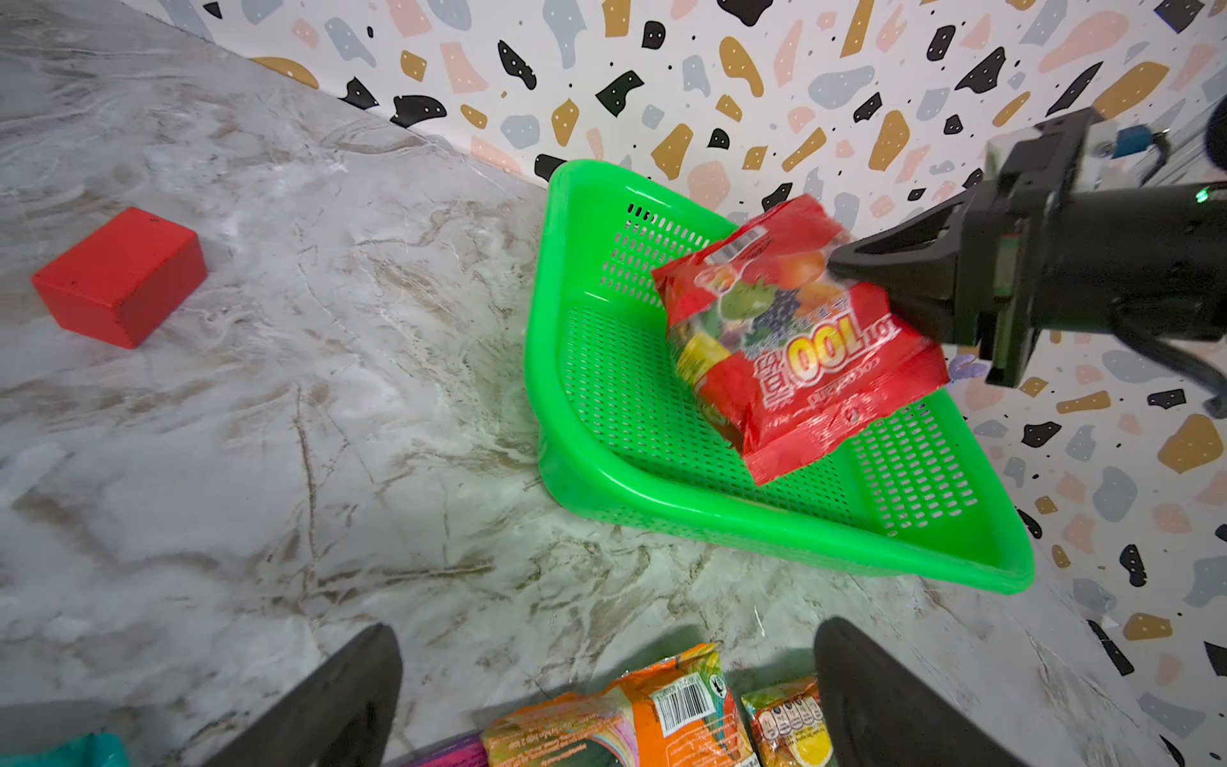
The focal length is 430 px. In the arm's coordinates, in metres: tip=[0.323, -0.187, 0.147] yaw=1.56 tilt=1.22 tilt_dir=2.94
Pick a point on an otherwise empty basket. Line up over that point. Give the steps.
Otherwise empty basket: pixel (730, 525)
Spot straight below the gripper: (465, 716)
Offset right in the picture: about 0.079 m
Offset up in the picture: about 0.059 m
Picture right, in the arm's axes = (cos(yaw), sin(yaw)) = (cos(1.56), sin(1.56)) = (0.011, 1.000)
Picture up, in the arm's axes = (-sin(yaw), cos(yaw)) = (-1.000, 0.011)
Move = offset right * picture right + offset up * picture up = 0.079 * (0.011, 1.000) + 0.059 * (-1.000, 0.011) = (-0.058, 0.080) m
Target = tip + move = (0.323, -0.187) + (-0.058, 0.080) = (0.265, -0.107) m
Length of the move = sqrt((-0.058)^2 + 0.080^2) = 0.099 m
Lined up to begin with (within 0.02 m)? 0.099 >= 0.02, so no
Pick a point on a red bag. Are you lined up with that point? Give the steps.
Red bag: pixel (796, 332)
Spot straight below the gripper: (465, 716)
Offset right in the picture: about 0.119 m
Offset up in the picture: about 0.157 m
Picture right, in the arm's axes = (cos(yaw), sin(yaw)) = (cos(1.56), sin(1.56)) = (0.011, 1.000)
Picture up, in the arm's axes = (-sin(yaw), cos(yaw)) = (-1.000, 0.011)
Move = offset right * picture right + offset up * picture up = 0.119 * (0.011, 1.000) + 0.157 * (-1.000, 0.011) = (-0.156, 0.121) m
Target = tip + move = (0.323, -0.187) + (-0.156, 0.121) = (0.167, -0.066) m
Length of the move = sqrt((-0.156)^2 + 0.121^2) = 0.197 m
Lined up (within 0.02 m)? 0.197 >= 0.02, so no
